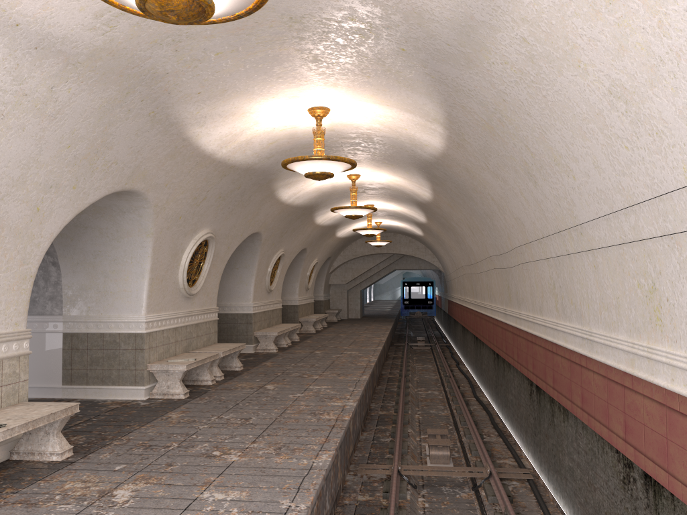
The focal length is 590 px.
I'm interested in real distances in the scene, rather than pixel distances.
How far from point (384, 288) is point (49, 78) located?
198 feet

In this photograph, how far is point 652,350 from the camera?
410 centimetres

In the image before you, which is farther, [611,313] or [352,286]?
[352,286]

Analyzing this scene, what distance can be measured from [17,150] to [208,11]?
2.98 m

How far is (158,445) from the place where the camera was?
20.4ft

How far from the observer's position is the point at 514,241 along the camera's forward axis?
8.35m

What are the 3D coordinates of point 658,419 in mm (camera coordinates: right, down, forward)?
(2157, 1110, 4075)

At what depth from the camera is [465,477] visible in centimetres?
866

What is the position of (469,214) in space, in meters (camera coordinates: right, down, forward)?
(2.30, -0.79, 10.86)

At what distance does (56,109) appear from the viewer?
206 inches

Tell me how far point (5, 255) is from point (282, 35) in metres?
3.34

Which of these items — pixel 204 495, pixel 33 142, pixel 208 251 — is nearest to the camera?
pixel 204 495

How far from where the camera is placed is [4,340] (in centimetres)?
572

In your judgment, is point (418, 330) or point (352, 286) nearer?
point (352, 286)

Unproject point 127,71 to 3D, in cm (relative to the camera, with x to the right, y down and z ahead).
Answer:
(-197, -170, 542)

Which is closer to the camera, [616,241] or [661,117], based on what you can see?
[661,117]

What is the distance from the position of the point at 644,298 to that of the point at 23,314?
5.67 metres

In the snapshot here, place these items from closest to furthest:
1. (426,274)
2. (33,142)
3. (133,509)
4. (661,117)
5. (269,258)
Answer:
1. (661,117)
2. (133,509)
3. (33,142)
4. (269,258)
5. (426,274)

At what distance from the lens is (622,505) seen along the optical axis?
16.6ft

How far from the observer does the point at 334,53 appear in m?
5.98

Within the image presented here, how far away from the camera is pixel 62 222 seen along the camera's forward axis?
631cm

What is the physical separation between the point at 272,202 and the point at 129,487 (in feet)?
26.8

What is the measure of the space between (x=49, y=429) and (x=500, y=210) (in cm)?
607
